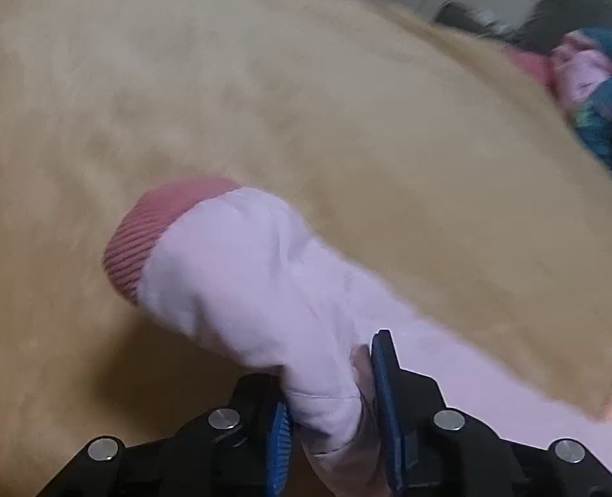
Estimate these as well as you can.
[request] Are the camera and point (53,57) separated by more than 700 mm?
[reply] no
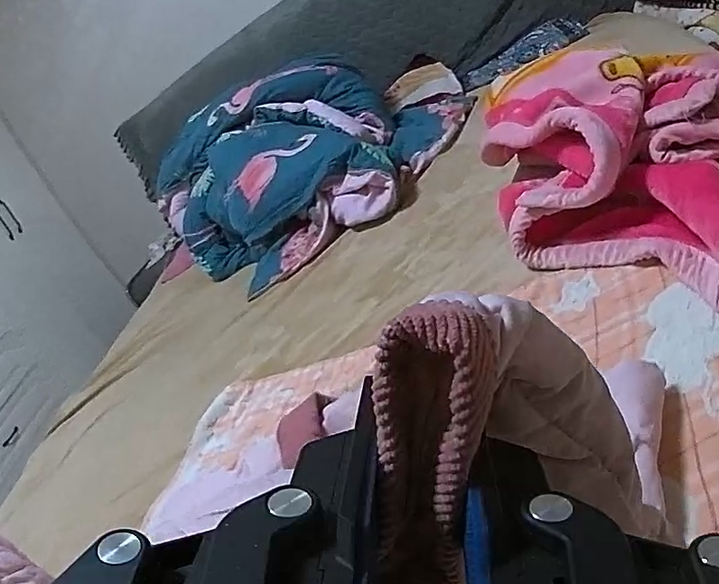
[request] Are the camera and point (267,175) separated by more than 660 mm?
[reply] yes
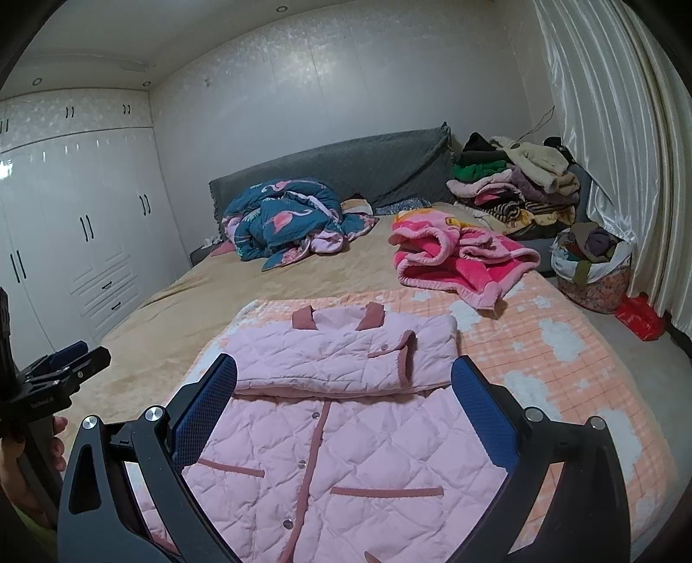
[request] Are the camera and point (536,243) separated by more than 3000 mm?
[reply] no
